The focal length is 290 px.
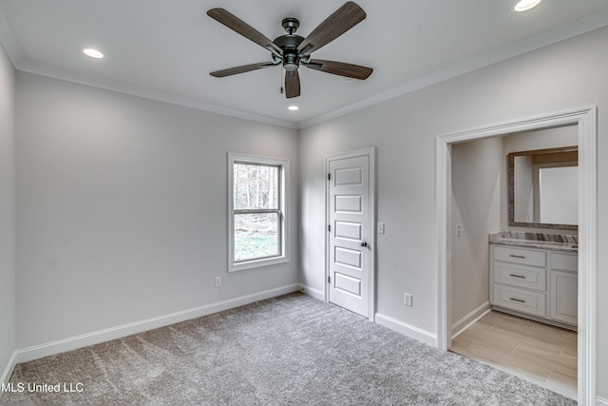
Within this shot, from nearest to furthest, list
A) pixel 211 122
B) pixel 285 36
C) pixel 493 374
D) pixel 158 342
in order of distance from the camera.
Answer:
pixel 285 36 < pixel 493 374 < pixel 158 342 < pixel 211 122

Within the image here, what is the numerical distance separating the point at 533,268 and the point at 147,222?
14.6ft

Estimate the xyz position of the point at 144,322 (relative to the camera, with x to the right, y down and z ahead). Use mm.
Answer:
(-1731, 1302, 3133)

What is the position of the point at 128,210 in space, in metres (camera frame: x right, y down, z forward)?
(-1.84, 0.08, 3.03)

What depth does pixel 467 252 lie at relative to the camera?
3.35m

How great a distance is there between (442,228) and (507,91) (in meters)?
1.26

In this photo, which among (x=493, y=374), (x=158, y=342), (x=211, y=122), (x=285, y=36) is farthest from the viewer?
(x=211, y=122)

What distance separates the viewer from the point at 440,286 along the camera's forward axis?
9.04ft

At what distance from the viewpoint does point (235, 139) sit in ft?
12.6

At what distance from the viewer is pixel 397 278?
3.14 m

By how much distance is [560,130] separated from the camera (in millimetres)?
3486

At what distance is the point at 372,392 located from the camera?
215 centimetres

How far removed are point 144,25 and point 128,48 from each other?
1.35ft

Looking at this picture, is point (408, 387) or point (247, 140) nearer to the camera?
point (408, 387)

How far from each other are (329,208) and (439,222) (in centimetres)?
155

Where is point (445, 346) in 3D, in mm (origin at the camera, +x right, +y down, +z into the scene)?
(1339, 1362, 2734)

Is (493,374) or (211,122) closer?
(493,374)

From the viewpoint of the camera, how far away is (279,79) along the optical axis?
2.85 metres

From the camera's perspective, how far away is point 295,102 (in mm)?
3520

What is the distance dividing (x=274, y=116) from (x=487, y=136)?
2664mm

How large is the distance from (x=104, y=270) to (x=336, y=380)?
2455 mm

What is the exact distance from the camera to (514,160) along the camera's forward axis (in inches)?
151

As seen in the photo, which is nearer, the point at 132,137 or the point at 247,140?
the point at 132,137
